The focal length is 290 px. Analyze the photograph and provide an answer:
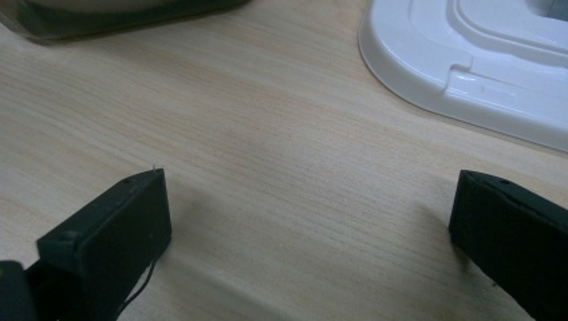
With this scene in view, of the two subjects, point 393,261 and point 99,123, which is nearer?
point 393,261

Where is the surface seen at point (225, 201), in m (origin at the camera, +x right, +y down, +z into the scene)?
(-0.020, 0.015, 0.103)

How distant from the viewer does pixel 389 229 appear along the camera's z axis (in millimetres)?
98

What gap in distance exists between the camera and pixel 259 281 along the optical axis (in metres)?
0.091

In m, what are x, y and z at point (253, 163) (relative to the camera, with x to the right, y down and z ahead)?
(-0.011, 0.001, 0.109)

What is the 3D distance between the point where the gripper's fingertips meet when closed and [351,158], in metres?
0.019

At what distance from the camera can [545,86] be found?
0.117 meters

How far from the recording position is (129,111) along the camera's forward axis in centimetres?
12.0

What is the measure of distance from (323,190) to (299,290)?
3.4cm

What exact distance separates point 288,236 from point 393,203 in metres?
0.038

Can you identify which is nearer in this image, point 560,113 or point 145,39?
point 560,113

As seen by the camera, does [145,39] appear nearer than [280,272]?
No

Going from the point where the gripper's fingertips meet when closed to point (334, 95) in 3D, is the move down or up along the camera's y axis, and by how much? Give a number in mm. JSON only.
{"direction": "up", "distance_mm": 34}

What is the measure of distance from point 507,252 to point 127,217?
0.086 m

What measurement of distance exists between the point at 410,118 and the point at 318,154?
42 millimetres

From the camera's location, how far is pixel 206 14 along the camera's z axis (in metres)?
0.148

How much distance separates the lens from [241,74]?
12.9cm

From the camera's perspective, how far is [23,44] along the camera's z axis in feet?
0.454

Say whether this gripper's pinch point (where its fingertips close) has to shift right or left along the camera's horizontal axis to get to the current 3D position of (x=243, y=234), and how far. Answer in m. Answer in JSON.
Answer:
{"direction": "left", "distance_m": 0.022}

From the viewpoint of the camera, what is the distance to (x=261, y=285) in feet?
0.296

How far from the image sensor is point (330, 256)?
9.4 centimetres

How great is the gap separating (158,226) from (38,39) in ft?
0.417

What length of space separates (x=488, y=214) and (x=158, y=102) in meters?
0.121

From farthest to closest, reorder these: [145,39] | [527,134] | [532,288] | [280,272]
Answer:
[145,39]
[527,134]
[280,272]
[532,288]

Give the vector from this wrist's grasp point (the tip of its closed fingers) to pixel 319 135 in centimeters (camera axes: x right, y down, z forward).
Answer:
(0.5, -1.6, 0.2)

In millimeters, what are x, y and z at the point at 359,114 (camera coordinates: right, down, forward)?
(31, -19, 120)

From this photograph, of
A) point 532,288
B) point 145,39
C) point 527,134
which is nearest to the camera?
point 532,288
